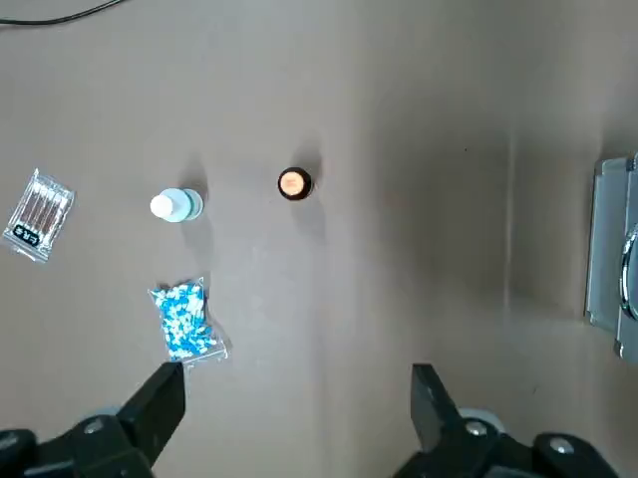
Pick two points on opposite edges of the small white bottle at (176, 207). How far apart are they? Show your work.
Actual span ≈ 4.6 cm
Edge pixels: (176, 188), (176, 222)
Span in the image = 222 - 188 = 34 px
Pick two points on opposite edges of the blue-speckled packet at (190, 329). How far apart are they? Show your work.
Actual span ≈ 12.5 cm
Edge pixels: (176, 285), (200, 359)
Span in the image = √((200 - 176)² + (359 - 285)²) = 78 px
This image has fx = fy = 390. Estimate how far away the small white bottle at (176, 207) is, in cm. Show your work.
Distance from the camera = focal length · actual span / span in the image = 390 · 4.6 / 34 = 52.8 cm
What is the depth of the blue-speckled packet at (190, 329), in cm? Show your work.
Distance from the camera = focal length · actual span / span in the image = 390 · 12.5 / 78 = 62.5 cm
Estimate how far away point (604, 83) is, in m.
0.552
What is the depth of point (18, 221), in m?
0.596
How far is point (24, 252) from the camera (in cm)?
60.2
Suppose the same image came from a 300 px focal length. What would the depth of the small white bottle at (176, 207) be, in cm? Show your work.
Distance from the camera = focal length · actual span / span in the image = 300 · 4.6 / 34 = 40.6 cm
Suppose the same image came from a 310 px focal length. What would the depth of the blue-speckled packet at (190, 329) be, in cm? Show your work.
Distance from the camera = focal length · actual span / span in the image = 310 · 12.5 / 78 = 49.7 cm
